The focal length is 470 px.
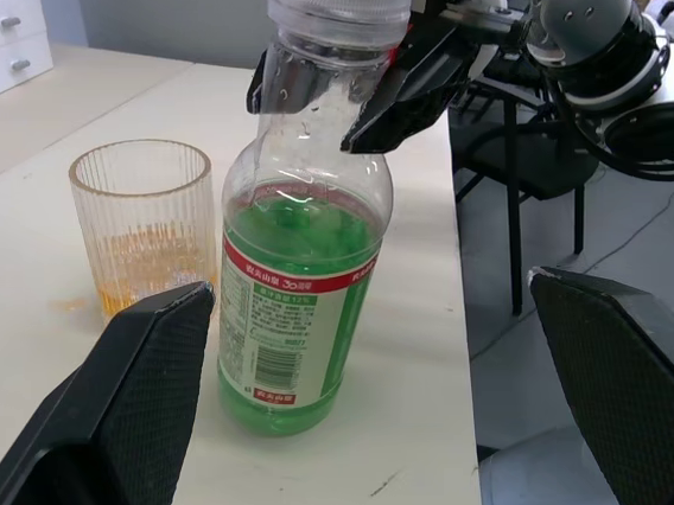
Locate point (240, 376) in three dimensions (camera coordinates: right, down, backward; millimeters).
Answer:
(-43, 54, -207)

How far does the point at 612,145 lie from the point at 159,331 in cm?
34.3

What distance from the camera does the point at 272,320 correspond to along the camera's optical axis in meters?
0.18

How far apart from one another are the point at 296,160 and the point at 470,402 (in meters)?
0.17

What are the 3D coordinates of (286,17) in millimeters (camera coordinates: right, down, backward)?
(-14, -66, -131)

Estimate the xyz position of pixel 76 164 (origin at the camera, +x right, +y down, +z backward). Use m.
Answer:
(-0.132, -0.045, -0.233)

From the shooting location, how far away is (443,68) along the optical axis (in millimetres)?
160

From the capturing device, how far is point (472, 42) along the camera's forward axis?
17.4 cm

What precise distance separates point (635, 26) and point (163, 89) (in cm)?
52.8

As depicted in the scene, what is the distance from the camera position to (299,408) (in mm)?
214

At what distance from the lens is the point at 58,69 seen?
24.91 inches

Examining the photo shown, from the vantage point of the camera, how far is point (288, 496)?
0.20m

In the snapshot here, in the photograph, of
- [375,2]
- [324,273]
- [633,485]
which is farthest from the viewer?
[324,273]

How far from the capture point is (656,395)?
65 millimetres

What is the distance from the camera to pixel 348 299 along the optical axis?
0.609 ft

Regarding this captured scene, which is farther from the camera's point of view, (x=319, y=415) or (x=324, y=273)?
(x=319, y=415)

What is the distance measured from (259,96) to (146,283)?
123 mm

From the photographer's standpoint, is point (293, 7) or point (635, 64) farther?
point (635, 64)

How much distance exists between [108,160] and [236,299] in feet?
0.41

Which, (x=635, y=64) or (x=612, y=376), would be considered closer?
(x=612, y=376)

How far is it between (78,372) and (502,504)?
1.375 ft

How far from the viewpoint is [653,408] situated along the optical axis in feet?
0.21

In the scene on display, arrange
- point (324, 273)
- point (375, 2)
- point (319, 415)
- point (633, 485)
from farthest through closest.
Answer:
point (319, 415) > point (324, 273) > point (375, 2) > point (633, 485)
